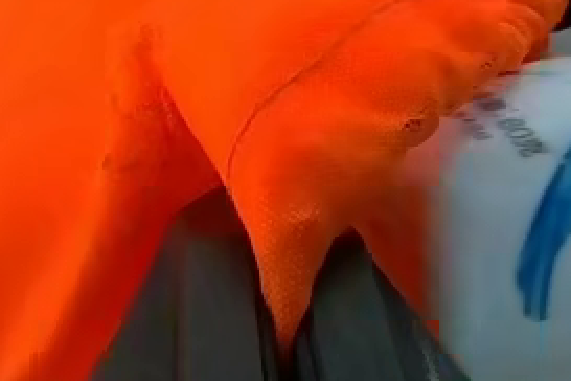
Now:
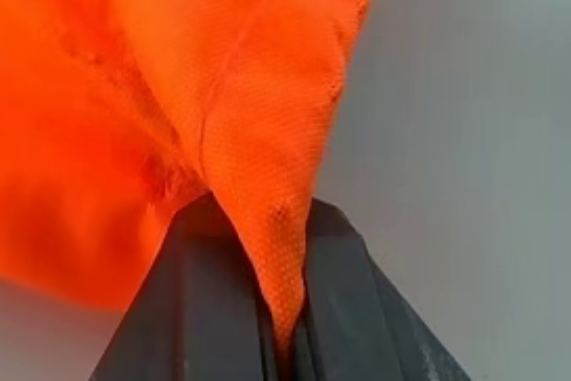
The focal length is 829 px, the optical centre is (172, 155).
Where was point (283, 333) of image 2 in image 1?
on the gripper
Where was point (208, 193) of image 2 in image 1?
on the gripper
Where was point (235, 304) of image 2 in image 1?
on the gripper
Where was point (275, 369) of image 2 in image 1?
on the gripper
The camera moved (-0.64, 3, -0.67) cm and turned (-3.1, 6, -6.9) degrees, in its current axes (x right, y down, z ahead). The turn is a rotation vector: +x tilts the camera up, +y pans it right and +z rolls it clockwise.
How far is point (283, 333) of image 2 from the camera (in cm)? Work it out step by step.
Match in image 1: it moves with the camera, so can't triangulate
Depth by eye ≈ 7.1 cm
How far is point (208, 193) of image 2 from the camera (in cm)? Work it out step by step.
Match in image 1: it moves with the camera, so can't triangulate
Depth by eye ≈ 8.7 cm
